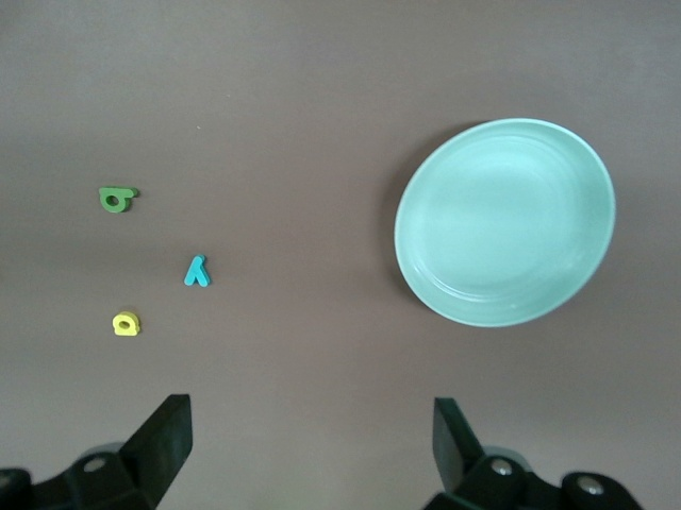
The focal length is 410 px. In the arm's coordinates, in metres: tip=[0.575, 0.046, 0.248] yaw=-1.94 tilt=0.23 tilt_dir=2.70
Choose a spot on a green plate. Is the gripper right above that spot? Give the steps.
Green plate: at (504, 223)
Going straight down, the gripper lands at: (332, 230)
Offset right in the picture ≈ 0.165 m
Offset up in the picture ≈ 0.006 m
Picture right, in the arm's axes = (cos(yaw), sin(yaw)) = (cos(-1.94), sin(-1.94)) = (-0.361, -0.933)
Picture up, in the arm's axes = (-sin(yaw), cos(yaw)) = (0.933, -0.361)
Move = offset right · picture right + offset up · picture up = 0.165 · (-0.361, -0.933) + 0.006 · (0.933, -0.361) = (-0.054, -0.156) m
New position = tip + move = (0.575, 0.046) + (-0.054, -0.156) = (0.521, -0.110) m
Distance to move = √((-0.054)² + (-0.156)²) = 0.165 m
Lined up (within 0.02 m)? 0.165 ≥ 0.02, so no
